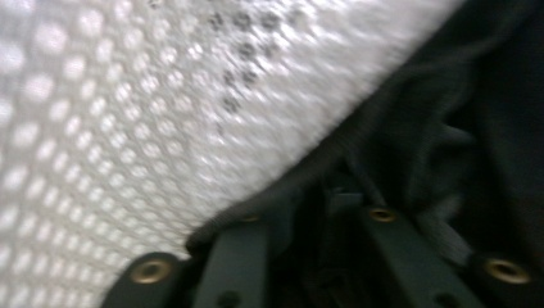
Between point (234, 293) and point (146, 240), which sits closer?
point (234, 293)

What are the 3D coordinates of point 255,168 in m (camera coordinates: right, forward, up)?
(-0.005, 0.089, -0.005)

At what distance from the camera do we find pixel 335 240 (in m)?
0.091

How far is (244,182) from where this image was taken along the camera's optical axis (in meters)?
0.090

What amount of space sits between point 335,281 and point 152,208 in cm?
6.7

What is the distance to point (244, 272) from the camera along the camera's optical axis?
0.061m

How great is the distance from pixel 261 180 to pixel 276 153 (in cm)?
1.0

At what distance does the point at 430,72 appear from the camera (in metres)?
0.094

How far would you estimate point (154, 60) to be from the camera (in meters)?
0.080

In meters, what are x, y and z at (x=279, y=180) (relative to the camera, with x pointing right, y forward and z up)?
(0.002, 0.089, -0.008)

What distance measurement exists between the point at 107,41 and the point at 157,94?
0.75 inches

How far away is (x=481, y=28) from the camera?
0.091m

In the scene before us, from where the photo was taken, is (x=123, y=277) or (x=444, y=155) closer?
(x=123, y=277)

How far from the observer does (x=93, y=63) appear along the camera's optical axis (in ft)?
0.261

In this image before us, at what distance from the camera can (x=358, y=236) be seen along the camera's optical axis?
3.30 inches

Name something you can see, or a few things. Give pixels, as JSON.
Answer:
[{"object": "mesh", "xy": [130, 128]}]

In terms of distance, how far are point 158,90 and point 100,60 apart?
1.8 cm

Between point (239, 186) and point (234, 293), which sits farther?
point (239, 186)
